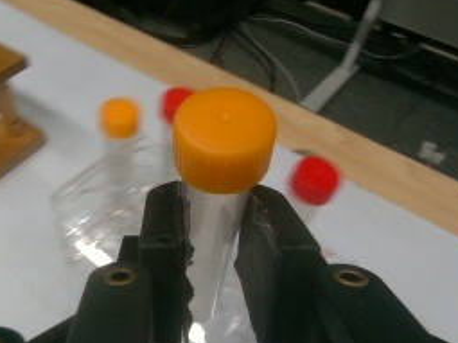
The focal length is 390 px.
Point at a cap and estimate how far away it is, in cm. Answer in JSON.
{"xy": [315, 173], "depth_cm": 17.0}
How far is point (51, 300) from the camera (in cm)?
25.5
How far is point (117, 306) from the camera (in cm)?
6.3
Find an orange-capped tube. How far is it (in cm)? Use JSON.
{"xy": [225, 126], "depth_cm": 6.2}
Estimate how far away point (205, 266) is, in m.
0.10
